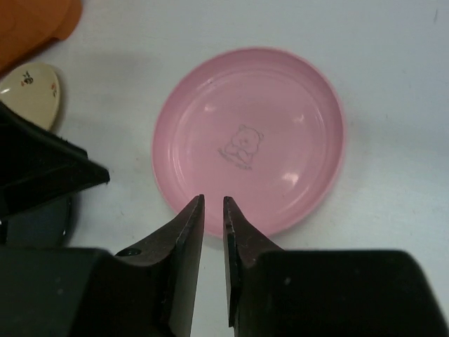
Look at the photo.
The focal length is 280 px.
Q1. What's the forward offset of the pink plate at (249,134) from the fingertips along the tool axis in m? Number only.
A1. 0.137

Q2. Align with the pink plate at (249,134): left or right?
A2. right

